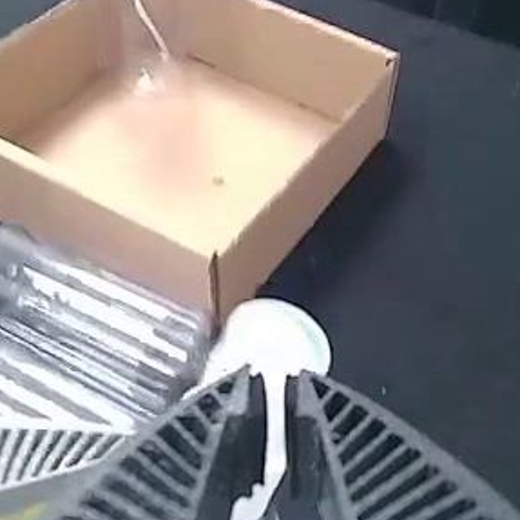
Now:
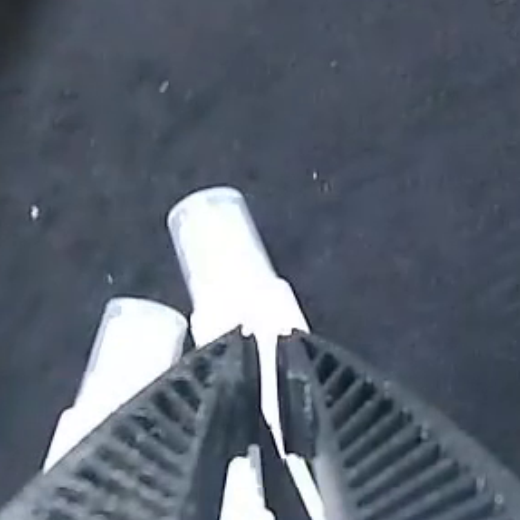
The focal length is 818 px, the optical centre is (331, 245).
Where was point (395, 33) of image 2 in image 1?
out of view
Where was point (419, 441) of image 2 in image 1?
on the gripper
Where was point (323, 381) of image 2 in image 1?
on the gripper
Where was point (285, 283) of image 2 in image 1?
out of view
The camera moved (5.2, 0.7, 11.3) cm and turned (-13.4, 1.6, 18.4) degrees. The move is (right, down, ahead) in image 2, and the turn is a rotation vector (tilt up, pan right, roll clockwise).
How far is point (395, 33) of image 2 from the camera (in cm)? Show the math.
Match in image 1: out of view, so can't triangulate
Depth ≈ 20.2 cm
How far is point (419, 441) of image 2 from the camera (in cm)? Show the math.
Match in image 1: it moves with the camera, so can't triangulate
Depth ≈ 10.3 cm
